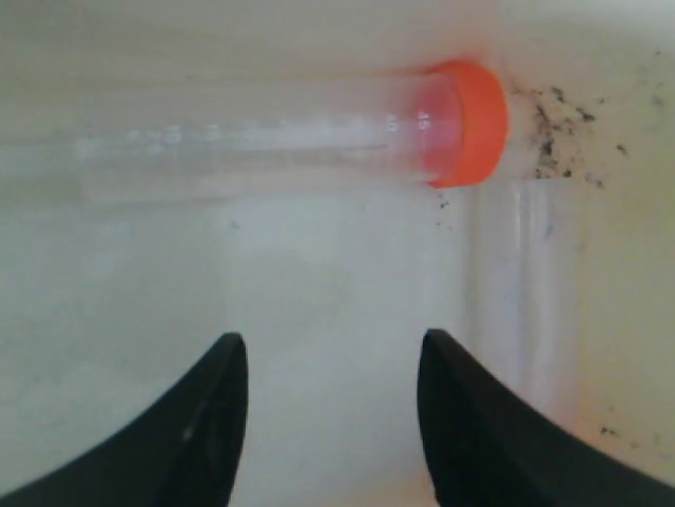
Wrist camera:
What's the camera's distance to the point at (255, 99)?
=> Its depth is about 5.6 inches.
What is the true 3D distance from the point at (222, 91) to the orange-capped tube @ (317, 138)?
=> Estimated: 1.1 inches.
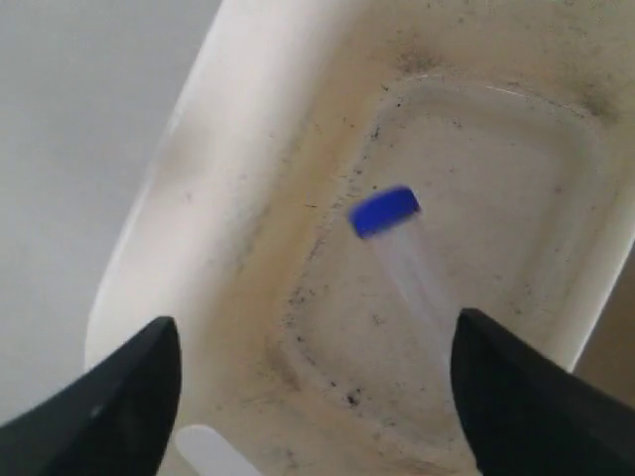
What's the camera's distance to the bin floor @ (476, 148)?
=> Its depth is about 11.7 inches.
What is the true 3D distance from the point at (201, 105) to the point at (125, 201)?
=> Estimated: 8.7 inches.
